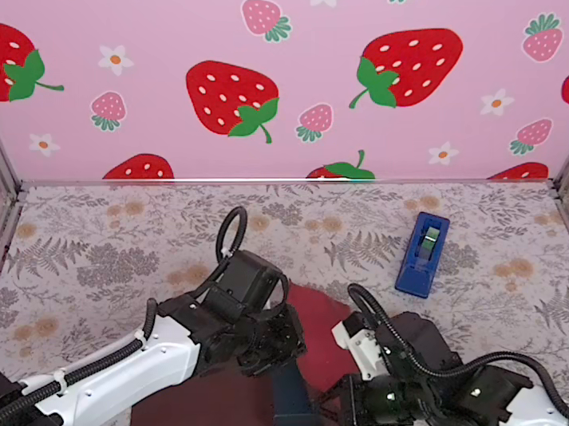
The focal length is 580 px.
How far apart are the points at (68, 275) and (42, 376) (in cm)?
62.6
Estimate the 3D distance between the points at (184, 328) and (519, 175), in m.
0.966
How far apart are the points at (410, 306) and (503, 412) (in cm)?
47.9
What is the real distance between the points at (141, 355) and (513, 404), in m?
0.368
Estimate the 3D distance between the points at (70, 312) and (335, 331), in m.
0.512
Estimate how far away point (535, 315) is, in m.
1.037
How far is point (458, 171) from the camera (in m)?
1.266
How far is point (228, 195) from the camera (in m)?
1.226
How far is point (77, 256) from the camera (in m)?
1.126
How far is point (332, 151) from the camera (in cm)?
122.1
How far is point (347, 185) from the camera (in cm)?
124.9
